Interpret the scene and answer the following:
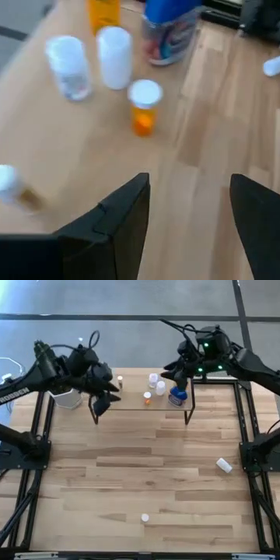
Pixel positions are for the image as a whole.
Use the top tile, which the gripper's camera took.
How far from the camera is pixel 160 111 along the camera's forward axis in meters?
0.285

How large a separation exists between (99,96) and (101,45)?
0.190ft

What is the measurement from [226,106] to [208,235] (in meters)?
0.244

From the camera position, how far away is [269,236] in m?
0.071

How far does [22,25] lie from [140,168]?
189.3 centimetres

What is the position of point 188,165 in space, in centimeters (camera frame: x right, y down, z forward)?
(8.1, 4.3, 41.4)

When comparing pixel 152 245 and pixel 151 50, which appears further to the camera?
pixel 152 245

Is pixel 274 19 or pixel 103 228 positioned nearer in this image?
pixel 103 228

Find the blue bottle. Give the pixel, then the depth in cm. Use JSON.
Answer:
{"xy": [170, 32], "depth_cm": 26.7}

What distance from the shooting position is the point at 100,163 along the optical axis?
0.252m

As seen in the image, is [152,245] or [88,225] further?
[152,245]

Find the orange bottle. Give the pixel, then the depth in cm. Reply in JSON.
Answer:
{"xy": [145, 106], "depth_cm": 21.9}

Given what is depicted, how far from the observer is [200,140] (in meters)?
0.438

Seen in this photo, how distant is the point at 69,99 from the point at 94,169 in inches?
3.43

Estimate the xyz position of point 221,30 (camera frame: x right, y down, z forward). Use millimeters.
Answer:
(193, -260, 579)

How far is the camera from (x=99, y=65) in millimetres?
309

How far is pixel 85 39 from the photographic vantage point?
1.090 ft

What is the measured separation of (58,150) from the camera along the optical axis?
0.257 metres

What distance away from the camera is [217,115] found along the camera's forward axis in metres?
0.465
